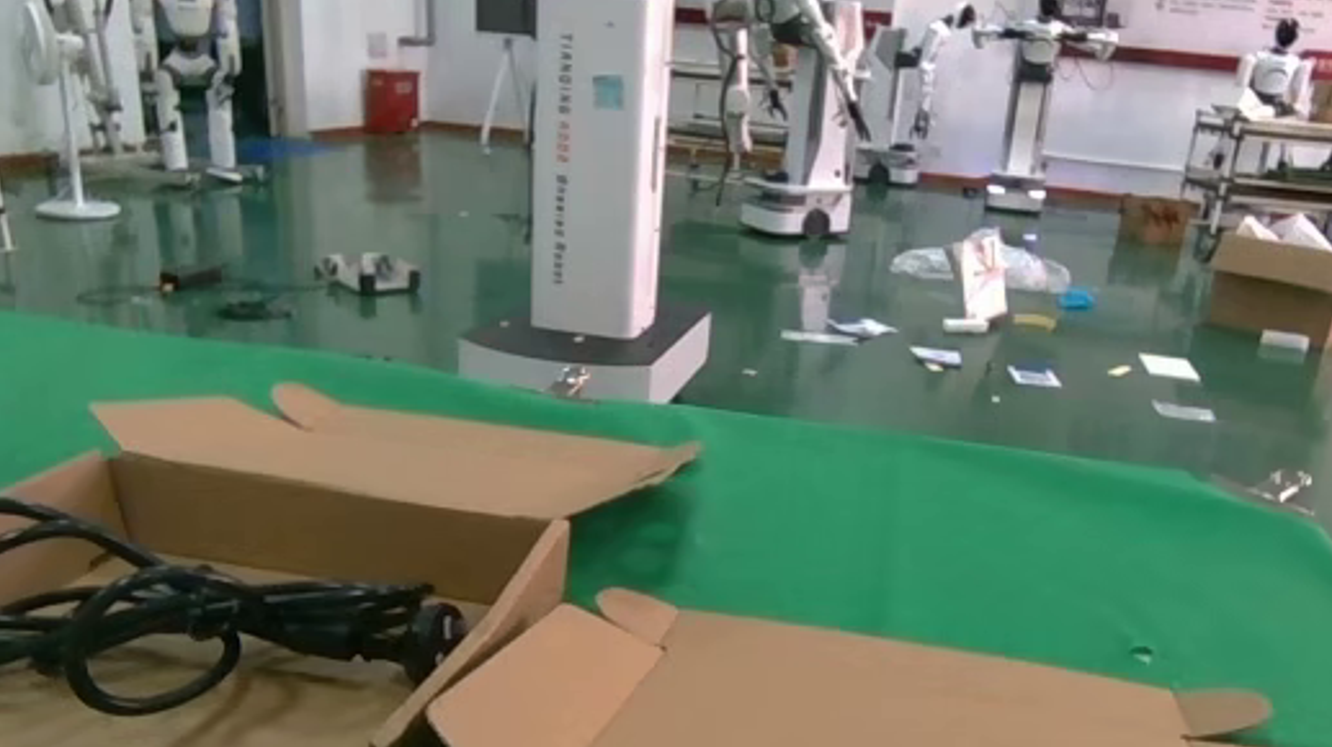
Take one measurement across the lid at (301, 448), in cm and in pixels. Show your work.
Actual size ≈ 28.1 cm
Edges: (104, 425), (634, 487)
Size in pixels = √((634 − 104)² + (487 − 425)²) = 534 px
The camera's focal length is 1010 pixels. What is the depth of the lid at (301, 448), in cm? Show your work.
Distance = focal length × actual size ÷ size in pixels = 1010 × 28.1 ÷ 534 = 53.1 cm
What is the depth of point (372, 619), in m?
0.428
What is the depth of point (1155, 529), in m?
0.646
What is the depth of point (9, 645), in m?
0.410
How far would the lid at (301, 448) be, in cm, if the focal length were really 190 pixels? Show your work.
Distance = focal length × actual size ÷ size in pixels = 190 × 28.1 ÷ 534 = 10.0 cm
